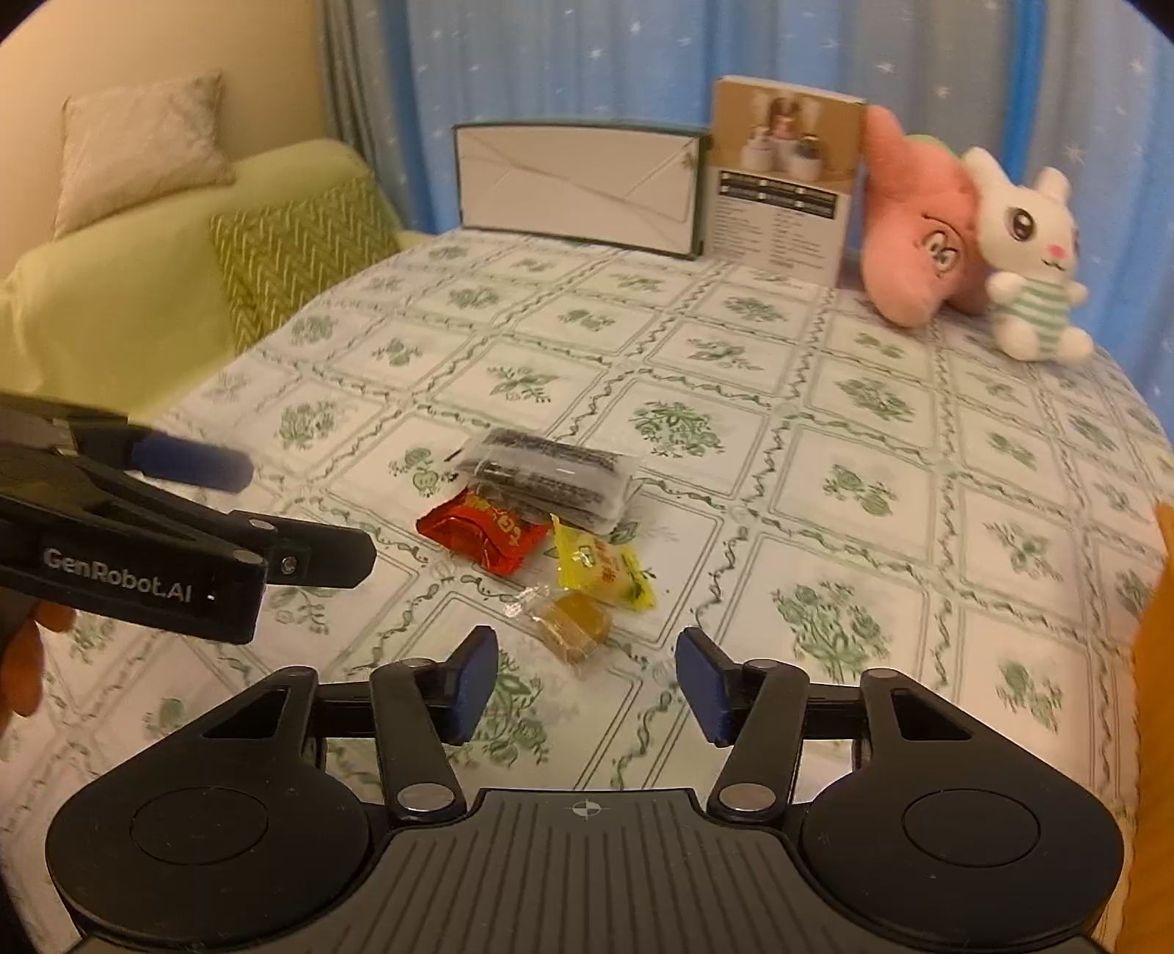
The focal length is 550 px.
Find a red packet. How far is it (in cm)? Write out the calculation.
Pixel: (475, 528)
Endpoints: (434, 509), (528, 553)
Size in the image = √((528 − 434)² + (553 − 509)²) = 104 px
True size ≈ 4.3 cm
Depth = focal length × true size / size in the image = 550 × 4.3 / 104 = 22.7 cm
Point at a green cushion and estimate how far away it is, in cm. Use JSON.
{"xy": [279, 256], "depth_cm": 93.0}
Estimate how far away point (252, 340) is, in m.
1.006
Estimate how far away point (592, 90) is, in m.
0.732
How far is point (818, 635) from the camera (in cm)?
19.4
